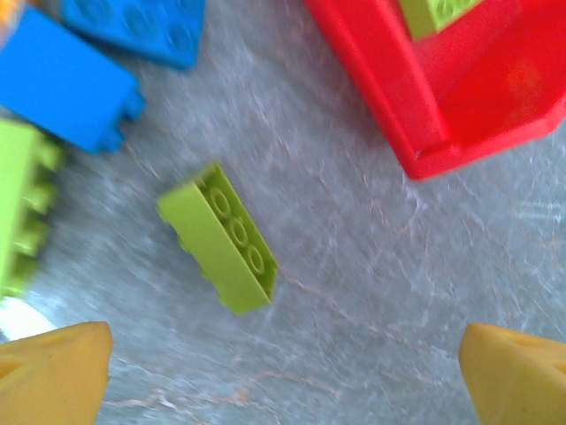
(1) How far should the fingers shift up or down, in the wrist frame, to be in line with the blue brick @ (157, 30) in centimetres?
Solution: 7.7 up
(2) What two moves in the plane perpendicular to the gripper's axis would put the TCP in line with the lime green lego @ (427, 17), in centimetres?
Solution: 7.8 right, 8.5 up
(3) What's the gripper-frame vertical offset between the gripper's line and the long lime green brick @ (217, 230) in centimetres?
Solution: 0.3 up
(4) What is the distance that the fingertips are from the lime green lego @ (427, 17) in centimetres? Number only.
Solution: 19.0
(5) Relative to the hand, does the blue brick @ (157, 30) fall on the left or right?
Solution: left
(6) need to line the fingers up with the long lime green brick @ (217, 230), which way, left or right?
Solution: left
